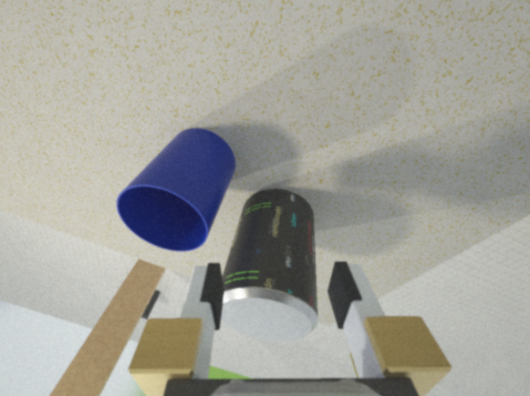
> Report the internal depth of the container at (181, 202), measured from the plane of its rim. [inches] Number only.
2.9
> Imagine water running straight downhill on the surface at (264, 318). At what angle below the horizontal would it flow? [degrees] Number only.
0
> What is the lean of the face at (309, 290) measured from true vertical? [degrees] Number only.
0
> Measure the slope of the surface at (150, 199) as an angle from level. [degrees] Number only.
90
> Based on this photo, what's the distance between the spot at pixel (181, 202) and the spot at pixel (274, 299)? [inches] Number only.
4.7
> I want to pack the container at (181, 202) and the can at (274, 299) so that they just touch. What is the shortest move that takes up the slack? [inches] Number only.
1.0
